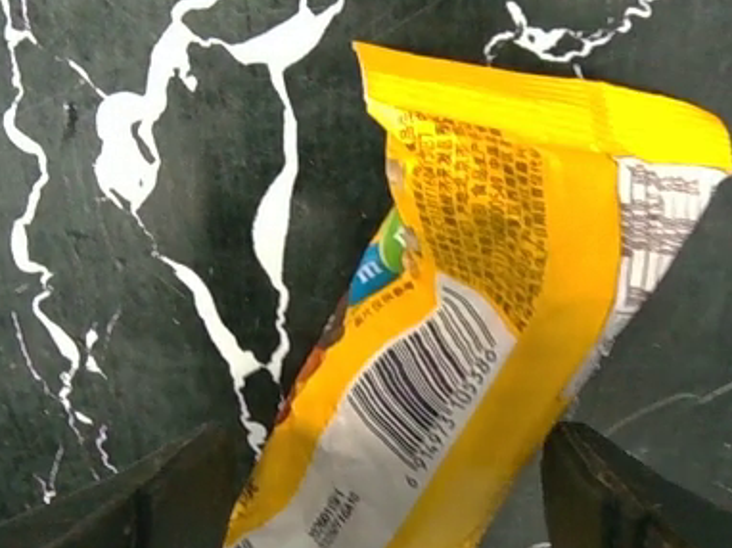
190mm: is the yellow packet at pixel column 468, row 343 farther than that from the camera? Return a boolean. False
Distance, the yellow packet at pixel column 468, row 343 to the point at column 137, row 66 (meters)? 0.073
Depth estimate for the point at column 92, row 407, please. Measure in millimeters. 163
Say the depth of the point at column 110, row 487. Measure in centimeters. 10.4
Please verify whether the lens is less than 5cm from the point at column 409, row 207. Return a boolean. False
